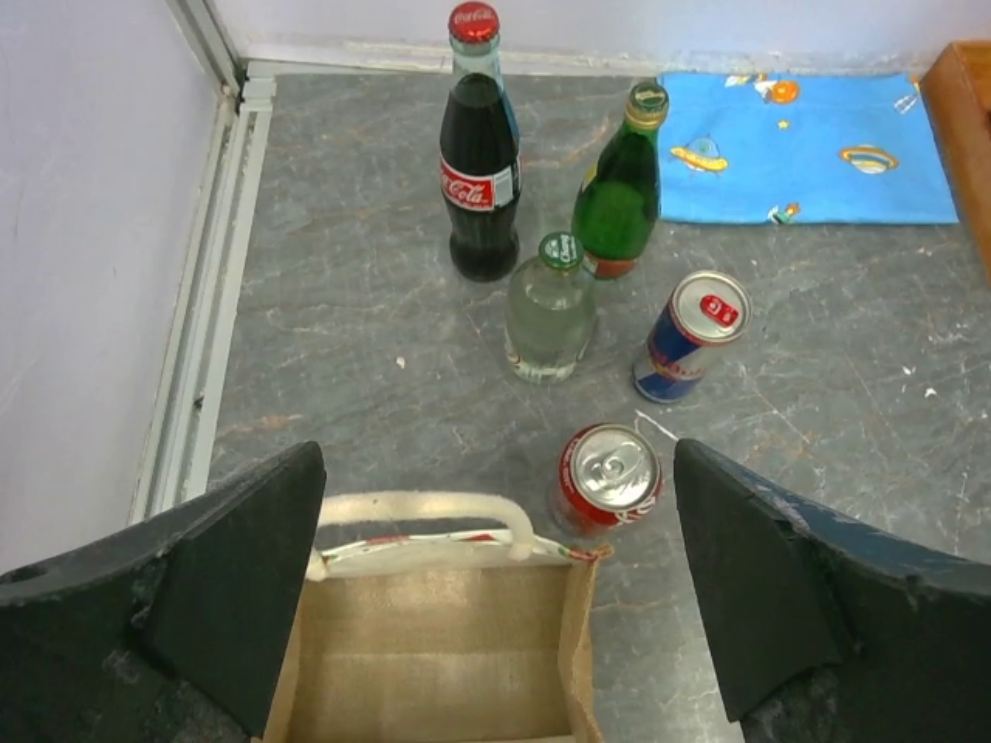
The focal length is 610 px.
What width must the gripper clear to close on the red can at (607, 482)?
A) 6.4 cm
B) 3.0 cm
A) 6.4 cm

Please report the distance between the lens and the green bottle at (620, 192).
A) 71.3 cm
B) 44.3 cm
B) 44.3 cm

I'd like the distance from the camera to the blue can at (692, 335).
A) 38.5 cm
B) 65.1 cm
A) 38.5 cm

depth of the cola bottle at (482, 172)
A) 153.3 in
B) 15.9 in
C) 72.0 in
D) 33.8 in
B) 15.9 in

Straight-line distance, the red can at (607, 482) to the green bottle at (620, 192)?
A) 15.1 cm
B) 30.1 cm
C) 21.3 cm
C) 21.3 cm

